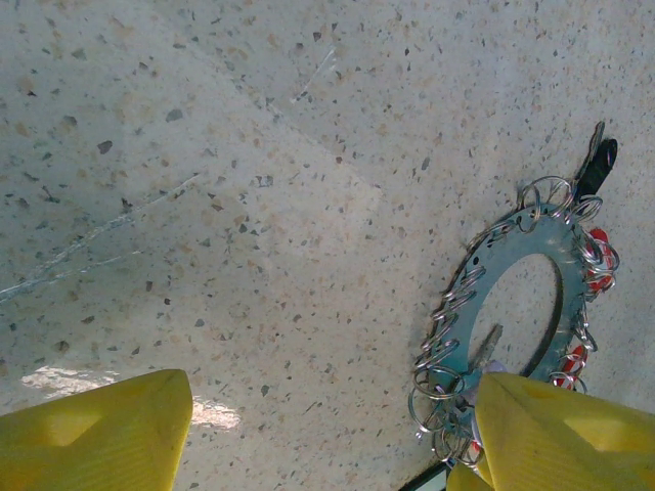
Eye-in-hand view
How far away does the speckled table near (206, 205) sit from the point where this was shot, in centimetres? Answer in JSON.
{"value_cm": 11.5}
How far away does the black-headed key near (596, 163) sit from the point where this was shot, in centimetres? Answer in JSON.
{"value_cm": 22.5}
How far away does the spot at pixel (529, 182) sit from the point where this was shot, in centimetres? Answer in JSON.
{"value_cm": 19.9}
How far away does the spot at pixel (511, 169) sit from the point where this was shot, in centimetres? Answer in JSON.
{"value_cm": 18.8}
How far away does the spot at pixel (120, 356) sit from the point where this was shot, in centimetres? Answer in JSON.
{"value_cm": 11.3}
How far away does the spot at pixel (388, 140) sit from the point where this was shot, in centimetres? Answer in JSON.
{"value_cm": 14.4}
